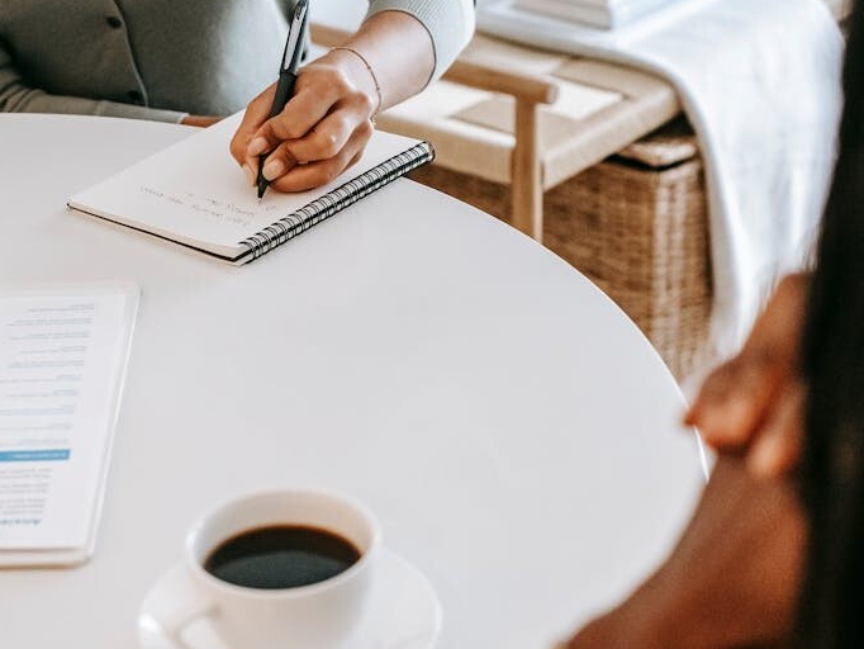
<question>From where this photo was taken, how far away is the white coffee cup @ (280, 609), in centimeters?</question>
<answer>100.1 cm</answer>
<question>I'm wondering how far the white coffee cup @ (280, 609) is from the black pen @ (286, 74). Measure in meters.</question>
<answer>0.524 m</answer>
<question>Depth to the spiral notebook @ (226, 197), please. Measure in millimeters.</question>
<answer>1398 mm</answer>
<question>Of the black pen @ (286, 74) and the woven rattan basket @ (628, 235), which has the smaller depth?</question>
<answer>the black pen</answer>
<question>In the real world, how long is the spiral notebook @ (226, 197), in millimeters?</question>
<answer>235 mm</answer>
